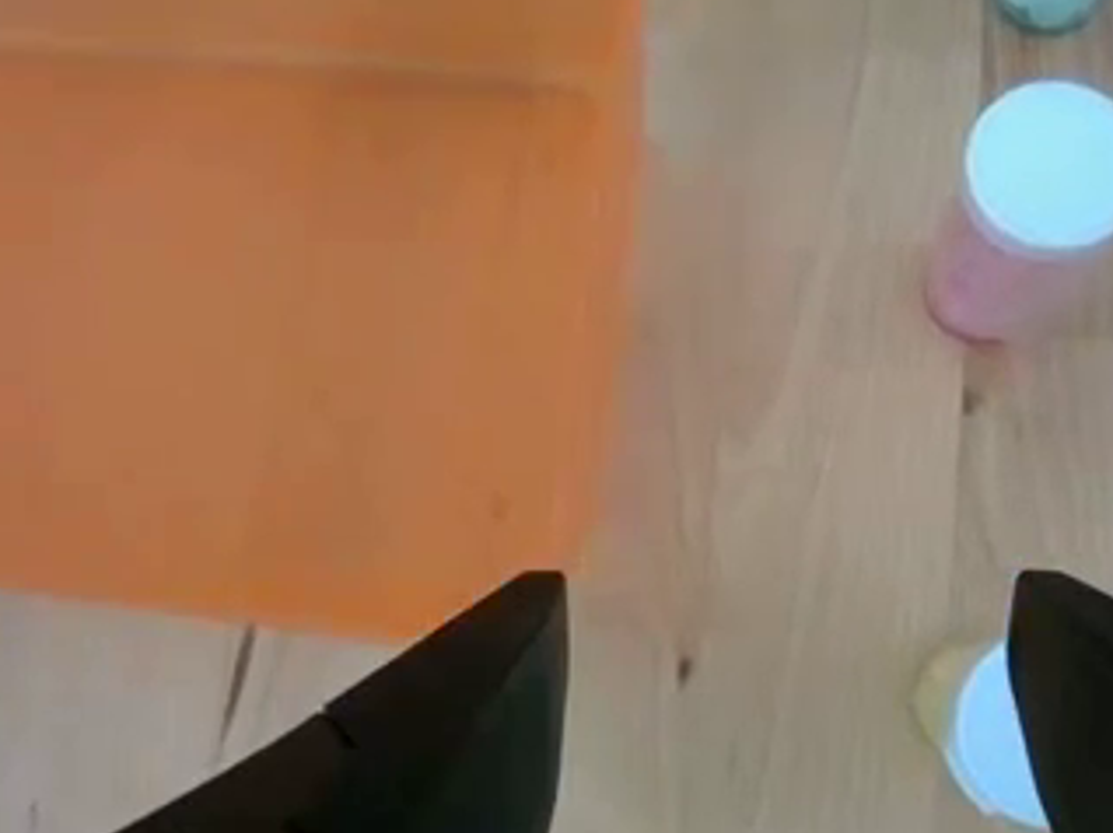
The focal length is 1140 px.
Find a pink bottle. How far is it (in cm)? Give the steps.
Location: (1055, 148)
Edges: (962, 193), (1112, 240)
Apparent size = √((1112 − 962)² + (240 − 193)²) = 157 px
Physical size ≈ 2.3 cm
Depth = focal length × physical size ÷ apparent size = 1140 × 2.3 ÷ 157 = 16.7 cm
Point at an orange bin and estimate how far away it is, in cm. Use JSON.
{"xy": [96, 117], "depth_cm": 25.0}
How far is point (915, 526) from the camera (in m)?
0.22
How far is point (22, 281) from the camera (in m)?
0.24
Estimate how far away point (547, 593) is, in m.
0.10
